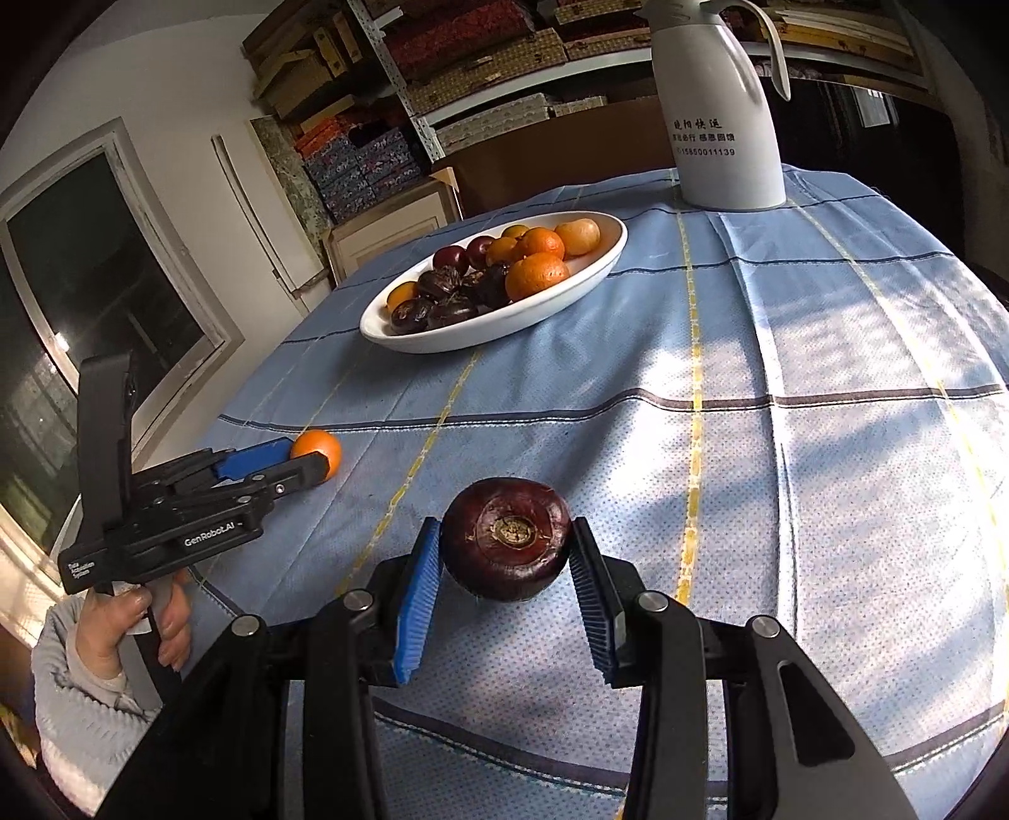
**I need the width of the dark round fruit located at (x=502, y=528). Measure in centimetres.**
about 4 cm

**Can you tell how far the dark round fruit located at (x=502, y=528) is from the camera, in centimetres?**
about 11 cm

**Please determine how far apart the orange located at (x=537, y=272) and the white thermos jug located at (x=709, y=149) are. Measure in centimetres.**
about 28 cm

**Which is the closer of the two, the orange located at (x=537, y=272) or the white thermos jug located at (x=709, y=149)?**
the orange

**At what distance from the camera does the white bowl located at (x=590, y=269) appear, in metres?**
about 0.24 m

